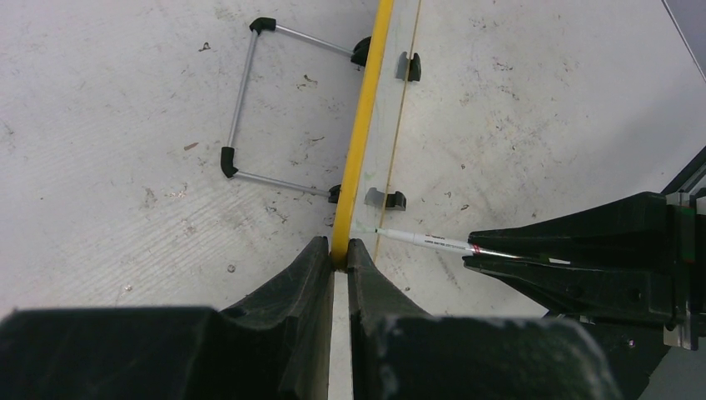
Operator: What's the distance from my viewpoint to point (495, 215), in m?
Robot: 0.401 metres
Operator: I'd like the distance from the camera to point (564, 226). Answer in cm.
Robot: 23.1 centimetres
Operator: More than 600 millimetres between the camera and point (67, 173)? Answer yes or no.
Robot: no
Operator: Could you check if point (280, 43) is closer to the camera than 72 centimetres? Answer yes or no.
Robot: yes
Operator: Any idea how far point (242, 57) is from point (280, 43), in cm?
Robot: 4.0 centimetres
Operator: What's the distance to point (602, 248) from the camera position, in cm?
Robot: 22.0 centimetres
